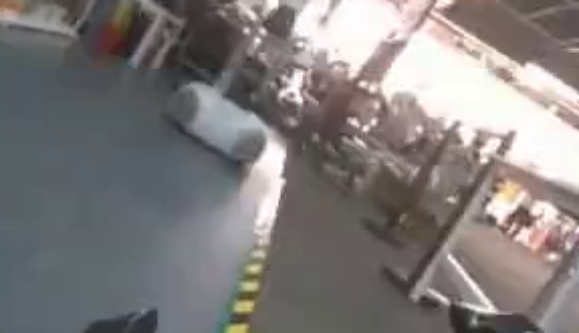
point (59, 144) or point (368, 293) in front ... Point (59, 144).
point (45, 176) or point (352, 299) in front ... Point (45, 176).
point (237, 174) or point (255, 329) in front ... Point (255, 329).
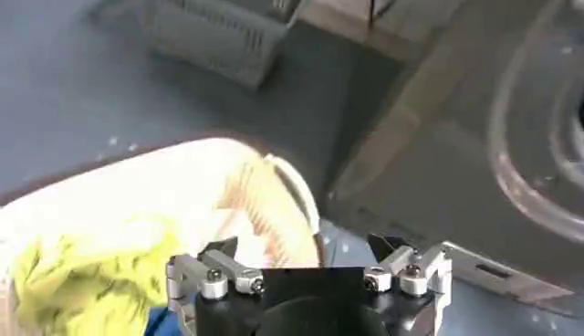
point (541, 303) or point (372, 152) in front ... Point (372, 152).
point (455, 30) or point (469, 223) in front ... Point (455, 30).
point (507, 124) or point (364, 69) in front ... Point (507, 124).
